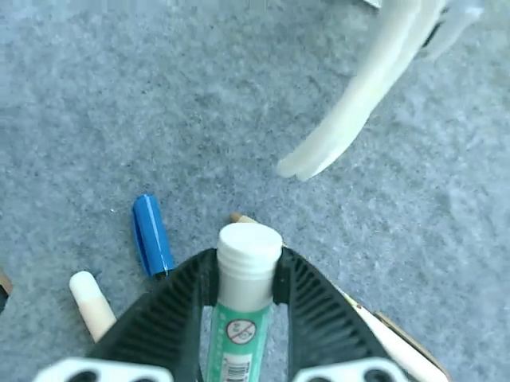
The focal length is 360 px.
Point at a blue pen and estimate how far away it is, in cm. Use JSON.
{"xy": [152, 234], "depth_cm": 17.6}
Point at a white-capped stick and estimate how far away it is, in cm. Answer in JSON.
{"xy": [249, 239], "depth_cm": 11.6}
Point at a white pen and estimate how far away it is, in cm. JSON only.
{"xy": [90, 302], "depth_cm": 16.7}
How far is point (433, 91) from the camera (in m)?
0.212
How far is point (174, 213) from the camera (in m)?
0.189
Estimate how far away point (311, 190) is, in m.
0.194
